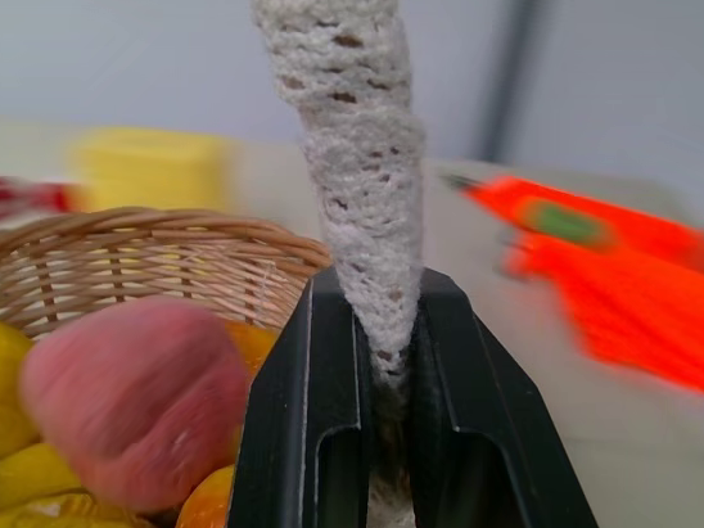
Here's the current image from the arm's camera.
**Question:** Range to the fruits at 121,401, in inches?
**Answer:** Roughly 5.8 in from the viewpoint.

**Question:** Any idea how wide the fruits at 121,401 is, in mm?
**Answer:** The fruits at 121,401: about 64 mm.

